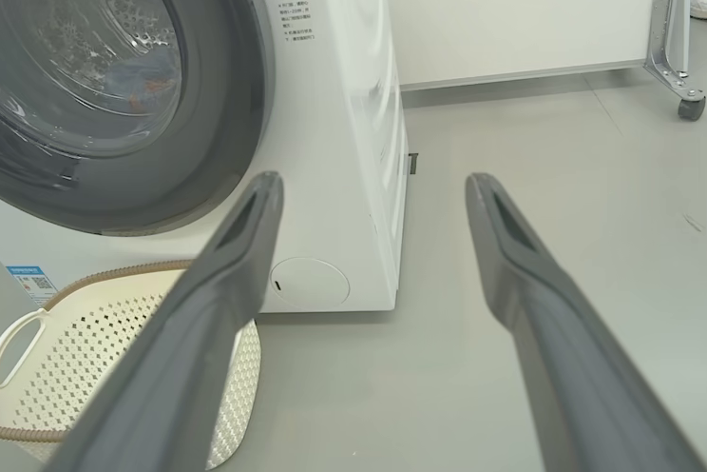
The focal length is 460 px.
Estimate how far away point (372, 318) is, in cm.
70.3
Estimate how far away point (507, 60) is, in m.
1.13
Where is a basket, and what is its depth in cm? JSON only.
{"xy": [92, 317], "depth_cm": 65.9}
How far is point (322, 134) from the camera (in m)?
0.51
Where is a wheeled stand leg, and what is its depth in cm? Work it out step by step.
Position in the image: (675, 79)
Edges: (651, 11), (687, 119)
Size in the image = √((687 - 651)² + (119 - 11)²) = 114 px
True size ≈ 25.8 cm
Depth = focal length × true size / size in the image = 460 × 25.8 / 114 = 104.1 cm
